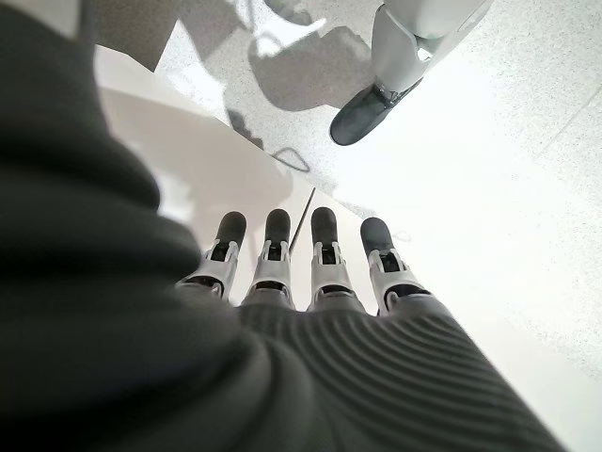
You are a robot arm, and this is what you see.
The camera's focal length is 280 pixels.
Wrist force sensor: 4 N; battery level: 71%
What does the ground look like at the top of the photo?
It is a pale grey floor with fine speckles.
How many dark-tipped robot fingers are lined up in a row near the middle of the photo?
There are four fingers in the row.
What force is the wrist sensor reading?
4 N
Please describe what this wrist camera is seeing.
A robot hand with grey, dark-tipped fingers and a ribbed black palm reaches over a plain white surface. Bright light falls on the scene, and shadows are cast on the speckled floor beyond.
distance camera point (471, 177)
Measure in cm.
47.6 cm
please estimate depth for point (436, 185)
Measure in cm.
49.1 cm
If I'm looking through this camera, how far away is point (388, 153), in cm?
49.0 cm
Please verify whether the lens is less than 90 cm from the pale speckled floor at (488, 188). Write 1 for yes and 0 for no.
1
